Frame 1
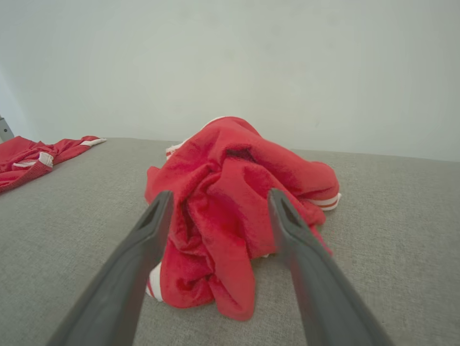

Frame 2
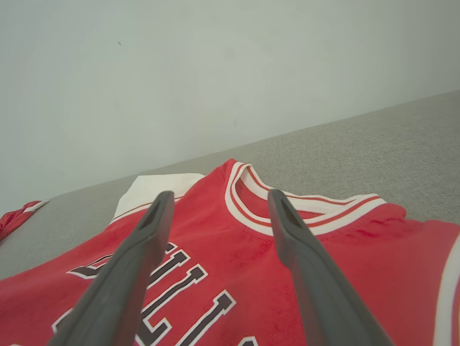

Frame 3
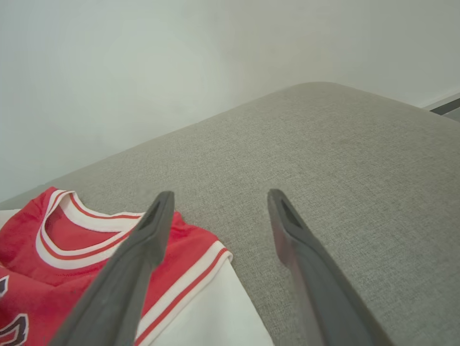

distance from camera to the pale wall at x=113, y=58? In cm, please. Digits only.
47.9
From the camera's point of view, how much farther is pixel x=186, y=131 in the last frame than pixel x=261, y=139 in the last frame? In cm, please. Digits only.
10.4
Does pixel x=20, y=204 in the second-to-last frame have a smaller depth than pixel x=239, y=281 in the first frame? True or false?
false
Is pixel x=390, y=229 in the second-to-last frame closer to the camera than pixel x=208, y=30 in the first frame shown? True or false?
true
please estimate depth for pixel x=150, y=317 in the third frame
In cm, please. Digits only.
13.7
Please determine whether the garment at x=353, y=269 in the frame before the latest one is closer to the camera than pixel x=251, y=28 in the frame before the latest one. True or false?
true
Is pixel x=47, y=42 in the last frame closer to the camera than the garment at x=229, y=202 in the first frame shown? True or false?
false
